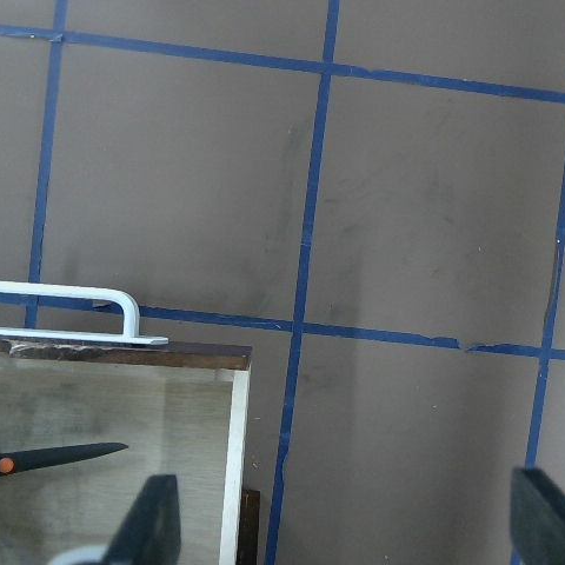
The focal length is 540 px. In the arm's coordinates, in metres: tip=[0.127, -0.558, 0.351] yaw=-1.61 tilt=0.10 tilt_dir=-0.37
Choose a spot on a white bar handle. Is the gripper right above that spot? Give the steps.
White bar handle: pixel (81, 293)
Spot straight below the gripper: (303, 344)
Error right in the image ≈ -0.143 m
Error up in the image ≈ 0.053 m
Image right, in the arm's axes = (cos(yaw), sin(yaw)) = (cos(-1.61), sin(-1.61)) = (-0.039, -0.999)
Image up, in the arm's axes = (-sin(yaw), cos(yaw)) = (0.999, -0.039)
Move = error right × image right + error up × image up = -0.143 × (-0.039, -0.999) + 0.053 × (0.999, -0.039) = (0.059, 0.141) m
New position = tip + move = (0.127, -0.558) + (0.059, 0.141) = (0.186, -0.417) m
Length of the move = √(0.059² + 0.141²) = 0.153 m
Lined up (within 0.02 m)? 0.153 ≥ 0.02, so no
